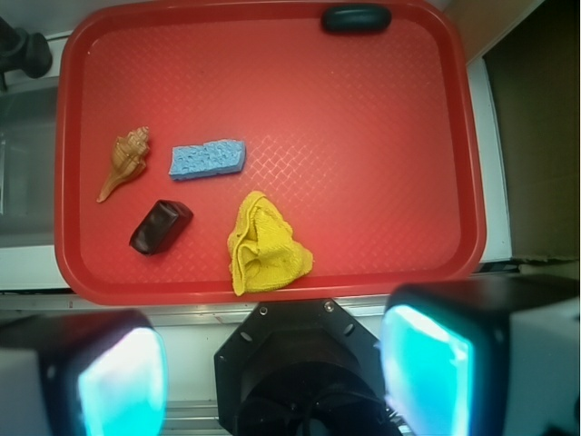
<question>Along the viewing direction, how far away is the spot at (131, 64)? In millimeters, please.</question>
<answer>287mm.</answer>
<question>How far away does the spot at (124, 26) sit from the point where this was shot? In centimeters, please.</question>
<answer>28.8cm.</answer>
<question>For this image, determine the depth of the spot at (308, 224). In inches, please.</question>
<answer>11.0in.</answer>
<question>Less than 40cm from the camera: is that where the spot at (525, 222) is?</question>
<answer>Yes.</answer>
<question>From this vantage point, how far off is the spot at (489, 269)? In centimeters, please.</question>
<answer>29.0cm.</answer>
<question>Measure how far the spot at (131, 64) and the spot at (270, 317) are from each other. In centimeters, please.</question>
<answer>27.9cm.</answer>
